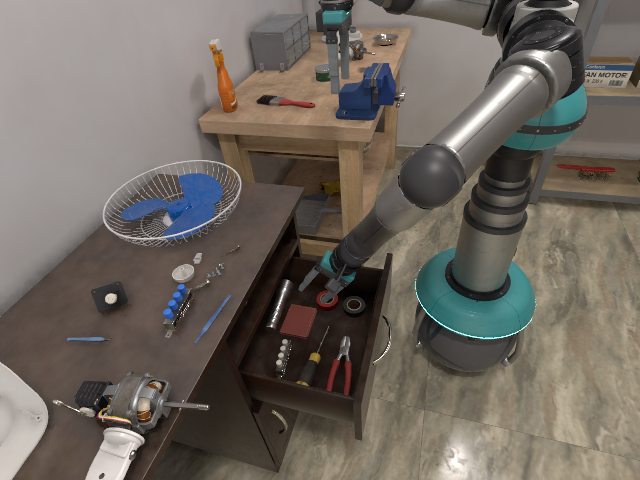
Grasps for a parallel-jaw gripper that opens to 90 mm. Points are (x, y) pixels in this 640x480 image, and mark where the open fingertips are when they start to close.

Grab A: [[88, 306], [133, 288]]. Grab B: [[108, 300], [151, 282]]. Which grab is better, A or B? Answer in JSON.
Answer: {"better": "A", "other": "finger_hits_object"}

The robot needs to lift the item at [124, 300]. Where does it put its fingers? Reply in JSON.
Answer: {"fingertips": [[91, 299], [133, 295]]}

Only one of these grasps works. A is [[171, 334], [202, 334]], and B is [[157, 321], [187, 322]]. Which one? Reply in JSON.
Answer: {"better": "B", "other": "misses"}

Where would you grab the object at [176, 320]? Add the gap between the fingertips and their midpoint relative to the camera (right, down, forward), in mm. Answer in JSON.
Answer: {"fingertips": [[156, 325], [195, 304]], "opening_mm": 75, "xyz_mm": [-270, 141, 710]}

